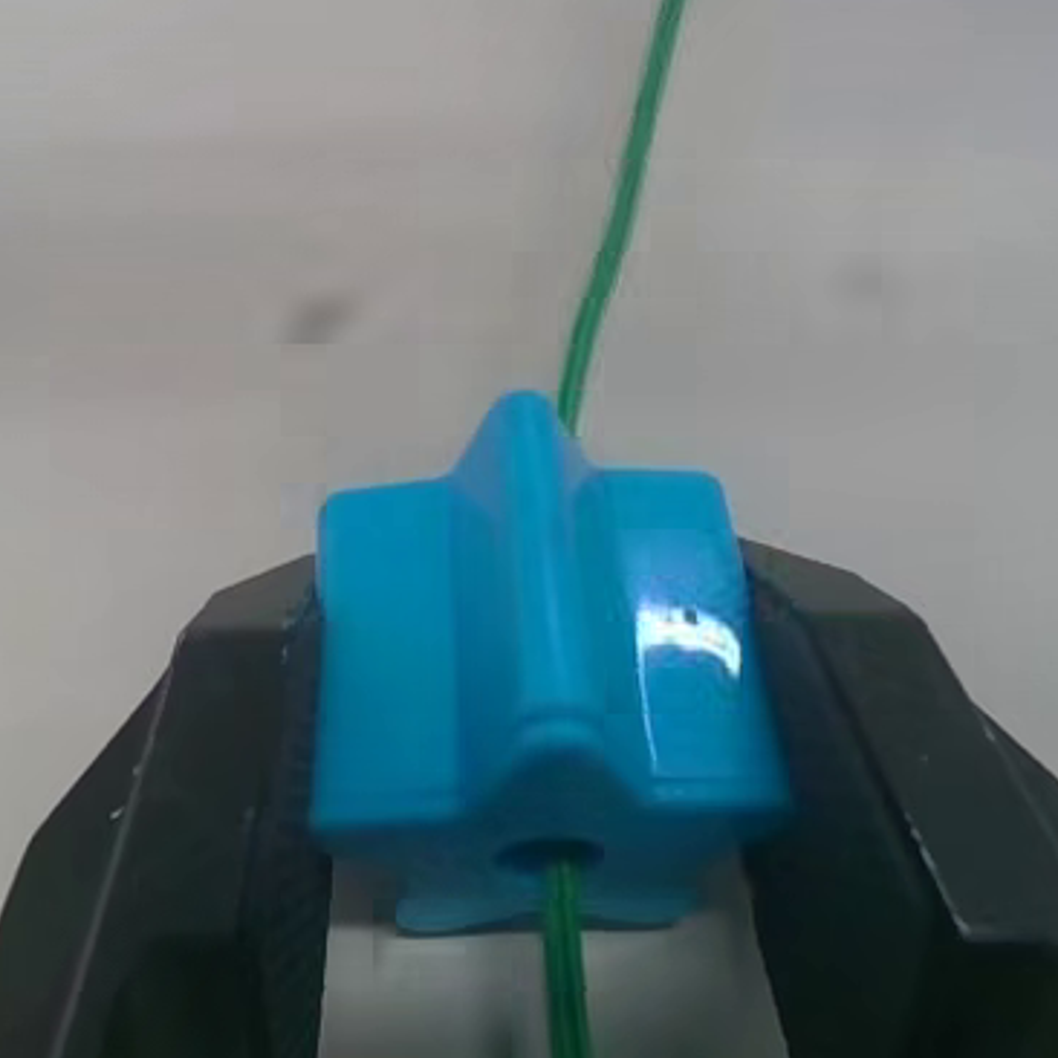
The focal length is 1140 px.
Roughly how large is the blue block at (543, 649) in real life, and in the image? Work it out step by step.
Physical size ≈ 3.4 cm
Endpoints: (534, 393), (552, 855)
Size in pixels = √((552 - 534)² + (855 - 393)²) = 462 px
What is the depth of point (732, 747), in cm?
7.5
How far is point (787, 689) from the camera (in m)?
0.075
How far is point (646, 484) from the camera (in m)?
0.088
